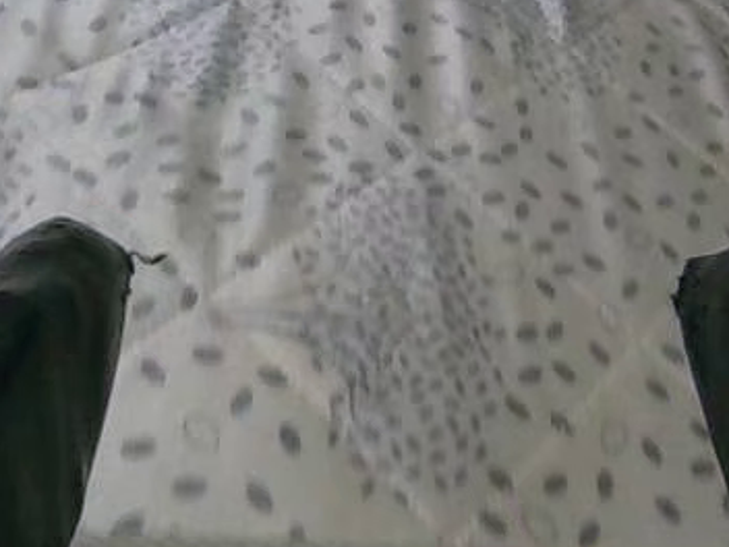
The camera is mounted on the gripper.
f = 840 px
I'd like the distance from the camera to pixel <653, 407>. 277 mm or so.
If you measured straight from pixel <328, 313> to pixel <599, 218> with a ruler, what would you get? roughly 119 mm
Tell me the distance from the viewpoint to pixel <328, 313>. Close to 259 mm.
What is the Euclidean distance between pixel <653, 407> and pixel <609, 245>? About 63 mm apart.
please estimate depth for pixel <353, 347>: Pixel <353, 347> sits about 255 mm away.
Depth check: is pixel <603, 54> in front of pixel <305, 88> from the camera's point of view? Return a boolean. False
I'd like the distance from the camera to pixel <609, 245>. Maybe 309 mm.
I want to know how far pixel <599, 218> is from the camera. I'd say 316 mm.
